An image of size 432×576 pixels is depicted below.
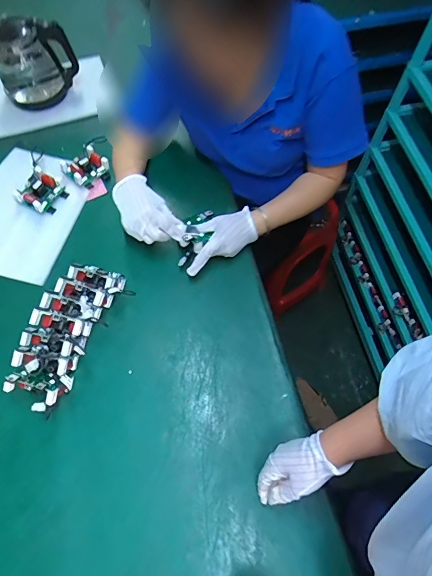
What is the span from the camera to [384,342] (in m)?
1.268

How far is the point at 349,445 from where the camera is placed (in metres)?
0.500

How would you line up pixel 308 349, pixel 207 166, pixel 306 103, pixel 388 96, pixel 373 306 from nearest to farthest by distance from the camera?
1. pixel 306 103
2. pixel 207 166
3. pixel 388 96
4. pixel 373 306
5. pixel 308 349

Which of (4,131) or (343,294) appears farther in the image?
(343,294)

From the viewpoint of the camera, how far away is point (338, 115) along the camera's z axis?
2.395ft

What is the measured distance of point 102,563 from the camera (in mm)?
575

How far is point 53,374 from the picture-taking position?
61.2 centimetres

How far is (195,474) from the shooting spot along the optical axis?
61.6 centimetres

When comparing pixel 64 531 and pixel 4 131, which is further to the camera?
pixel 4 131

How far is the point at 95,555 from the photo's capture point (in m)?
0.577

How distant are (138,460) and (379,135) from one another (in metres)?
1.041

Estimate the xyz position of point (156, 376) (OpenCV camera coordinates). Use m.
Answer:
(-0.109, 0.161, 0.685)

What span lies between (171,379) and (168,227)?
286mm

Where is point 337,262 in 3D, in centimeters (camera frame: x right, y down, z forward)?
(47.5, -10.0, 147.3)

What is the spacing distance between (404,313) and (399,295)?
56 millimetres

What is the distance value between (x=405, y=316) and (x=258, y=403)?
677mm

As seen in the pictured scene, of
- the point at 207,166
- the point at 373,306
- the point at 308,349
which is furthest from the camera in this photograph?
the point at 308,349

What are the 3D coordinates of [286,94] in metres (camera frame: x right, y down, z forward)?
(0.127, -0.348, 0.677)

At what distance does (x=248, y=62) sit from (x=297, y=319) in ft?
3.140

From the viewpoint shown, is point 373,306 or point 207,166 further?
point 373,306

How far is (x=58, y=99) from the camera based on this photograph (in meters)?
1.002

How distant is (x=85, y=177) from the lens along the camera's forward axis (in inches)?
33.56

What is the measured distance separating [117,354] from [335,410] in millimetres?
960
